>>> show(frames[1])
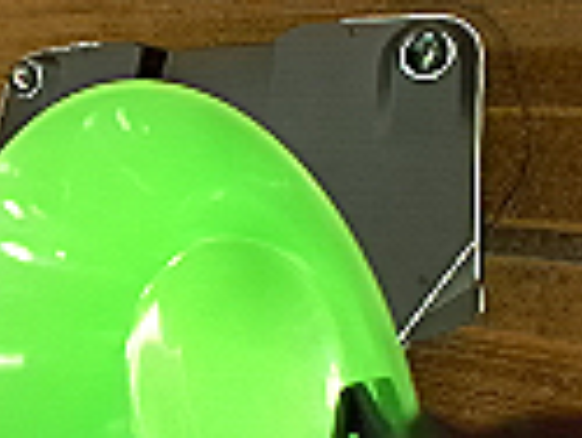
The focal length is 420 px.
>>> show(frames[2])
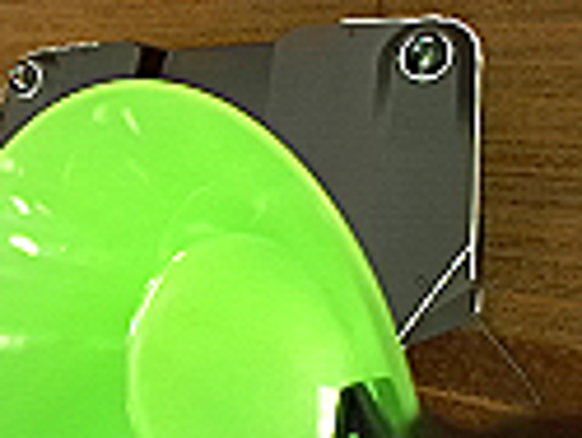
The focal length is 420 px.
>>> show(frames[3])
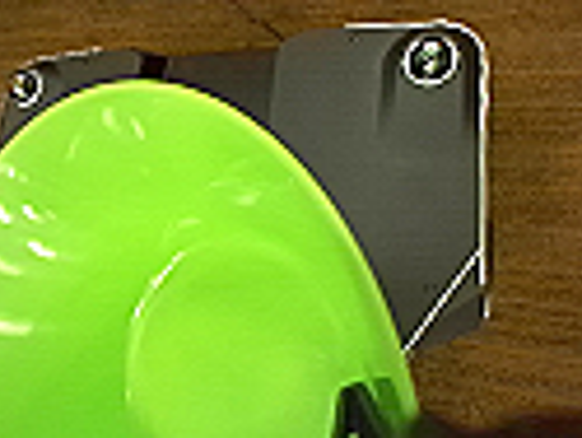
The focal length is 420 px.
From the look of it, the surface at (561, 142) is 51.7 centimeters from the camera.
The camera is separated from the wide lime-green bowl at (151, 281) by 18.3 centimeters.
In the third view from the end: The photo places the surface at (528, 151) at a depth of 63.5 centimeters.
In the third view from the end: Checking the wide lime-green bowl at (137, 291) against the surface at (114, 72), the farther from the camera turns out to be the surface at (114, 72).
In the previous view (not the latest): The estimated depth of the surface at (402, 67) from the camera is 43.0 centimeters.
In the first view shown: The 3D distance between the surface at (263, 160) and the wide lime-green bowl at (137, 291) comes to 9.5 centimeters.
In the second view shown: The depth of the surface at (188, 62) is 59.9 centimeters.
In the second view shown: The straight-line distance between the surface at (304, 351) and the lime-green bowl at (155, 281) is 7.6 centimeters.
